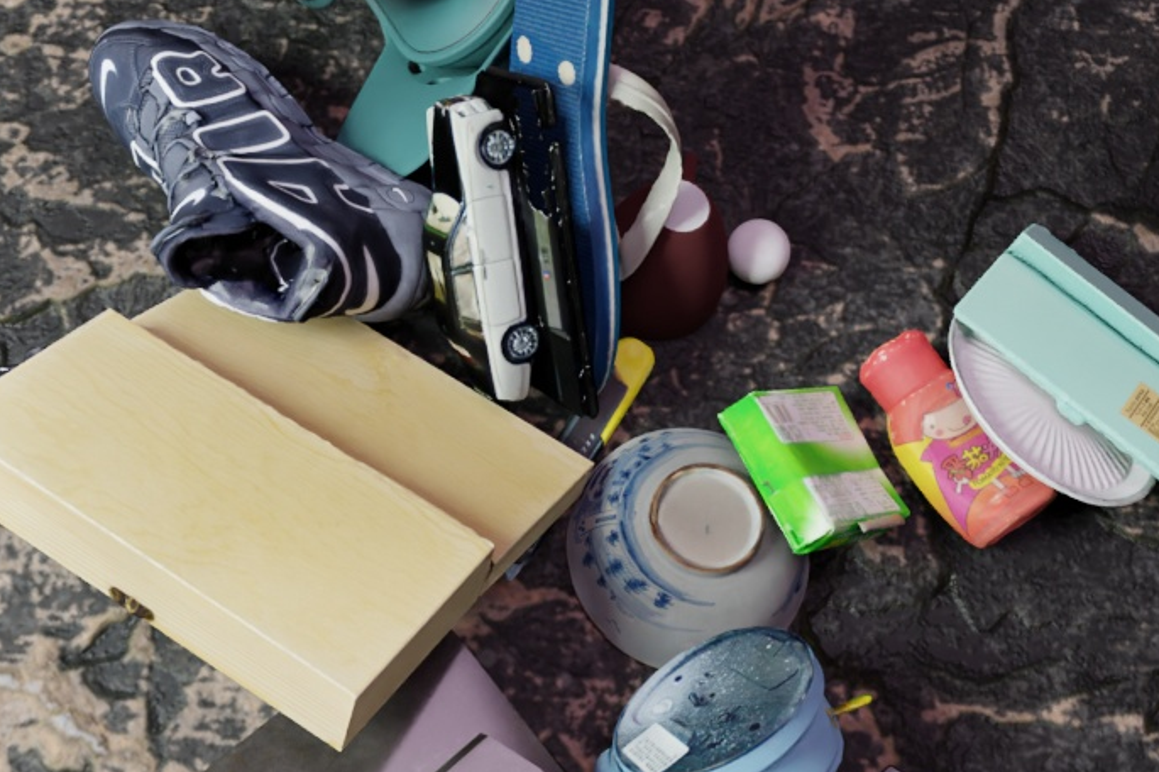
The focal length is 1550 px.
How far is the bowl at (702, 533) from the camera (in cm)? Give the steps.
Edges: (567, 559), (808, 561)
True size ≈ 13.7 cm
Apparent size = √((808 - 567)² + (561 - 559)²) = 241 px
Depth = focal length · true size / apparent size = 1550 · 13.7 / 241 = 88.1 cm
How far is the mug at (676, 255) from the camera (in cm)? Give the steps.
Edges: (686, 159), (694, 332)
True size ≈ 10.6 cm
Apparent size = √((694 - 686)² + (332 - 159)²) = 173 px
Depth = focal length · true size / apparent size = 1550 · 10.6 / 173 = 95.0 cm
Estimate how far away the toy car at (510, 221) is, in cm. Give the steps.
Edges: (479, 74), (526, 397)
True size ≈ 18.0 cm
Apparent size = √((526 - 479)² + (397 - 74)²) = 326 px
Depth = focal length · true size / apparent size = 1550 · 18.0 / 326 = 85.6 cm
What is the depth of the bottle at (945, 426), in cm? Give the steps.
Edges: (871, 352), (1017, 528)
True size ≈ 13.8 cm
Apparent size = √((1017 - 871)² + (528 - 352)²) = 229 px
Depth = focal length · true size / apparent size = 1550 · 13.8 / 229 = 93.4 cm
